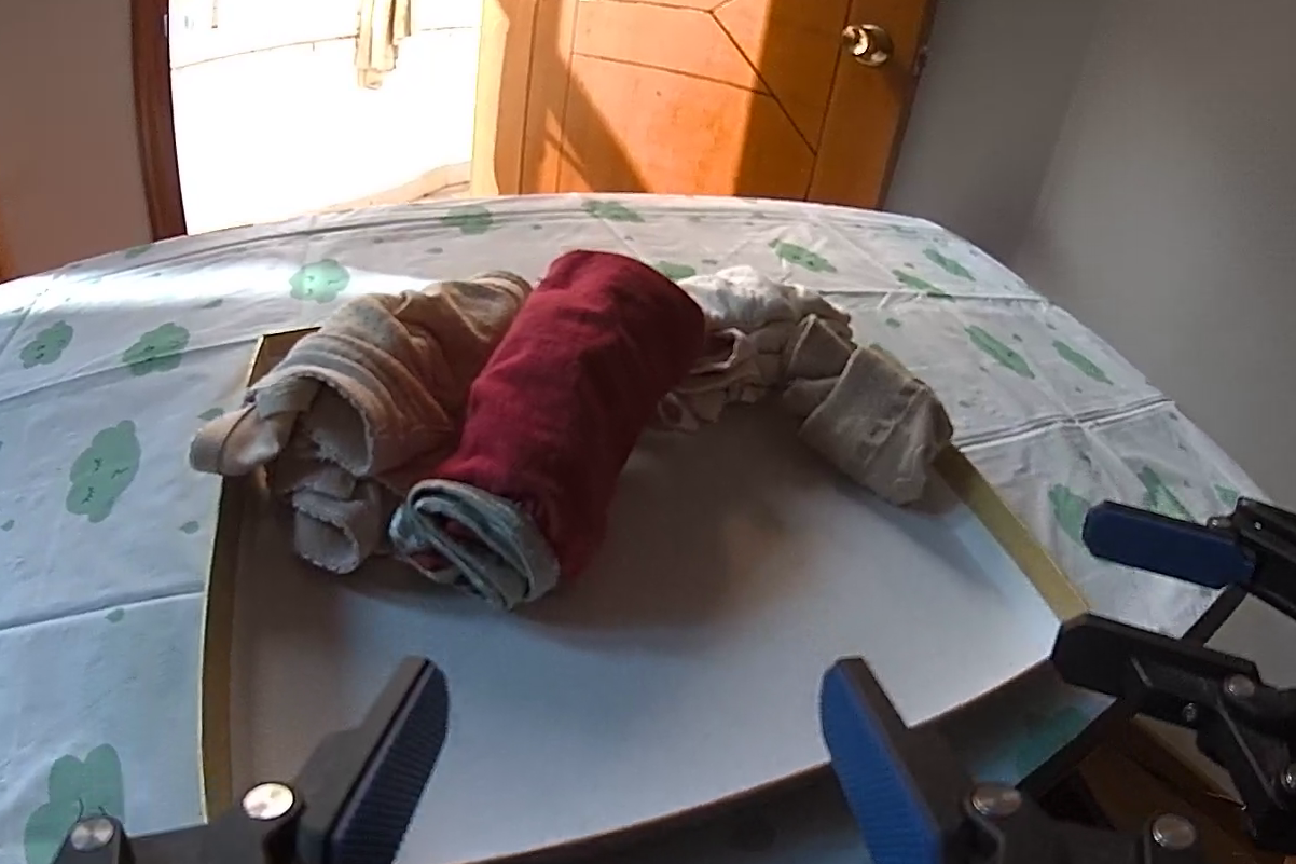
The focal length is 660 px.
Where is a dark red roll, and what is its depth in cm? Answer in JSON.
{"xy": [556, 412], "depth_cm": 21.1}
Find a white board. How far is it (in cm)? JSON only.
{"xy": [659, 689], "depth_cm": 20.7}
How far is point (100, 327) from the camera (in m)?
0.32
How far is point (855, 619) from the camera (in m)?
0.24
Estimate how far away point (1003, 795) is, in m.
0.07
